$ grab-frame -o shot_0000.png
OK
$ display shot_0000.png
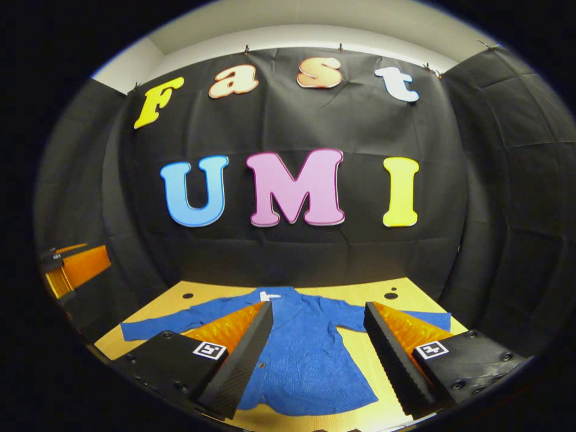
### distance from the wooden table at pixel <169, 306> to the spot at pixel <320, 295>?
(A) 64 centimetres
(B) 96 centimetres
A

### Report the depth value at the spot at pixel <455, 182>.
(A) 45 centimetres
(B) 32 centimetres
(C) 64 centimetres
C

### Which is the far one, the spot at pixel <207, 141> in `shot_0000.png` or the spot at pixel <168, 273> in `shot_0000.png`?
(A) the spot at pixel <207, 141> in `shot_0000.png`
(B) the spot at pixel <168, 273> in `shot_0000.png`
B

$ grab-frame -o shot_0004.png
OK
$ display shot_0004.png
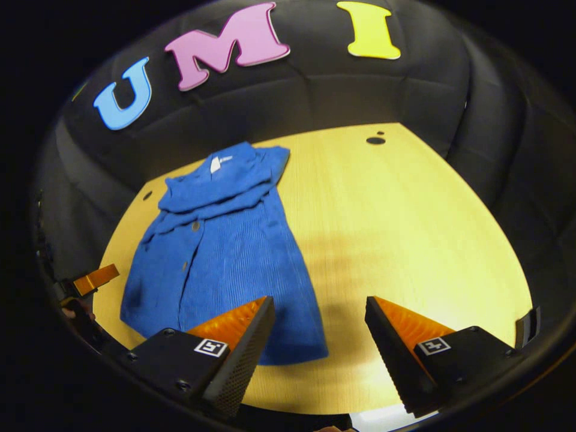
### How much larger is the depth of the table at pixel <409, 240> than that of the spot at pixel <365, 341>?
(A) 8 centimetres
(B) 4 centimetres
A

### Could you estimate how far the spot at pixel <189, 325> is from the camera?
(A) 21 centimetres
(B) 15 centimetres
A

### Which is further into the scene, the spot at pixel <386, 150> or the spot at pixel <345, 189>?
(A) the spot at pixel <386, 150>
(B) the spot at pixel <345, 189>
A

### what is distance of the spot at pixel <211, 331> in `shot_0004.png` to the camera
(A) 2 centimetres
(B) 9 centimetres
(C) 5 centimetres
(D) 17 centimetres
B

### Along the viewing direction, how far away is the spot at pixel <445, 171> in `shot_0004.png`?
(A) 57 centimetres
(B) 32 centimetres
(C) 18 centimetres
B

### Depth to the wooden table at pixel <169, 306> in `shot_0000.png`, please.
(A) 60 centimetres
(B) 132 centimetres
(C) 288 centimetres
A

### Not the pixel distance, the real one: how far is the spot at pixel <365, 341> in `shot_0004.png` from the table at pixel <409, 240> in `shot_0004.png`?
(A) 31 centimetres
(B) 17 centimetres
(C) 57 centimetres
B

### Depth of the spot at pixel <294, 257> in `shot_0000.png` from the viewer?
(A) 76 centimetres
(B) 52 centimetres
A

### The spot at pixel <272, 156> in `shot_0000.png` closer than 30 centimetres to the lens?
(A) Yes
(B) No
B

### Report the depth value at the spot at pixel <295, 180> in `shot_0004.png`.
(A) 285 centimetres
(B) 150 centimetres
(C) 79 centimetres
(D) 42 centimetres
D

